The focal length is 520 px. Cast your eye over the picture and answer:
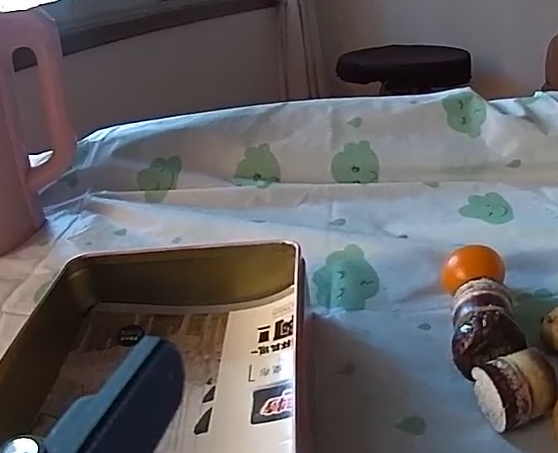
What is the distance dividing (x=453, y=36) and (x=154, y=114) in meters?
1.530

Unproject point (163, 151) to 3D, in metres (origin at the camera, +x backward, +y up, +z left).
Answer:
(-0.505, 0.072, 0.118)

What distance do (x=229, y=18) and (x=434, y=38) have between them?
104.9 centimetres

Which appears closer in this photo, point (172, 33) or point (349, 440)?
point (349, 440)

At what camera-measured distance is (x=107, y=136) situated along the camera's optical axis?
532 mm

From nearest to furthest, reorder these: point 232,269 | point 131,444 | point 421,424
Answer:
point 131,444 → point 421,424 → point 232,269

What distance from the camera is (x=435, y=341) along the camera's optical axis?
265 millimetres

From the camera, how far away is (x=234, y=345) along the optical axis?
0.942ft

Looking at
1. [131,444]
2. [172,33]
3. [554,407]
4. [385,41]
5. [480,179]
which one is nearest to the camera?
[131,444]

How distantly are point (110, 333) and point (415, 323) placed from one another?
185mm

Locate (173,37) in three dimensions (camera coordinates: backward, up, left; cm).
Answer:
(-172.6, 65.5, 39.8)

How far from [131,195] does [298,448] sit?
0.361m

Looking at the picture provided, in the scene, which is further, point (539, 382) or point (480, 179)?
point (480, 179)

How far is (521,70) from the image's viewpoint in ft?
7.391

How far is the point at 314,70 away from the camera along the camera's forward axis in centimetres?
241.4

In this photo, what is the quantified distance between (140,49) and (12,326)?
144.1cm

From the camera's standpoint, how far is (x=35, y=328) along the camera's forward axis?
0.257 meters

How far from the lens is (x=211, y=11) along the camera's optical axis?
1.892m

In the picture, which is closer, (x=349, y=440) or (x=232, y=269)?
(x=349, y=440)

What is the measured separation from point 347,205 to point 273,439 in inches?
9.74

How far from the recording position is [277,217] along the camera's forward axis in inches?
16.62

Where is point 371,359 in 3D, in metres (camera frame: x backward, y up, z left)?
(-0.261, -0.070, -0.046)

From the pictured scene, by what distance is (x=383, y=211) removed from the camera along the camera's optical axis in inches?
16.36
